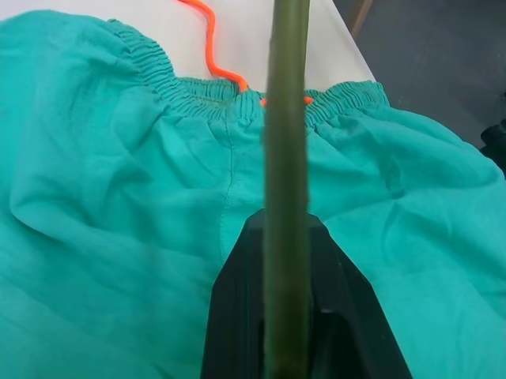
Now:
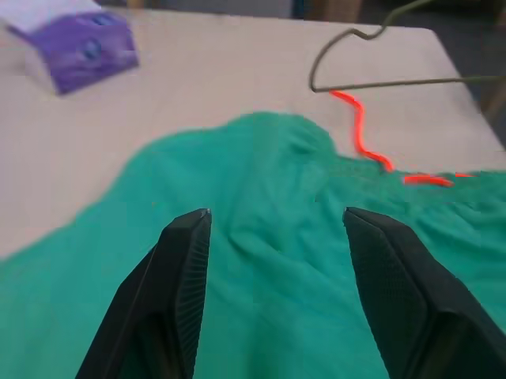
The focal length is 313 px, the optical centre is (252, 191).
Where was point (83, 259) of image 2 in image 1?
out of view
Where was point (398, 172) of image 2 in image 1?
[252, 92]
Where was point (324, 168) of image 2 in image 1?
[155, 94]
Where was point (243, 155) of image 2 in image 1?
[19, 82]
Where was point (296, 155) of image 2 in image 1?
[106, 78]
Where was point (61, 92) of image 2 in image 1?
out of view
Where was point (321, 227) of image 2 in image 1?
[156, 175]
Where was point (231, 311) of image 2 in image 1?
[17, 328]
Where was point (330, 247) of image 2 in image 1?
[170, 201]
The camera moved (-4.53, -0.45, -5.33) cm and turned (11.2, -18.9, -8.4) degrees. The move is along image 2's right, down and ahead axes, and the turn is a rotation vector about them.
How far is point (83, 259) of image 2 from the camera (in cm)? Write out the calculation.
Same point in image 1: out of view, so can't triangulate
Estimated depth: about 19.9 cm
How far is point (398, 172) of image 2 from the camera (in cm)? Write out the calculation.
Same point in image 1: (252, 92)
Lens distortion: small
With the camera's turn undone = (252, 92) rotated by (-11.2, 18.9, 8.4) degrees = (368, 161)
Shift in x = 368 - 398 = -30 px
Pixels from centre = 368 - 252 = 116 px
Depth = (focal length * move right - pixels from centre * move ahead) / shift = (313 * (-4.53) - 116 * (-5.33)) / (-30) = (-1417.89 - (-618.28)) / (-30) = -799.61 / (-30) = 26.7 cm
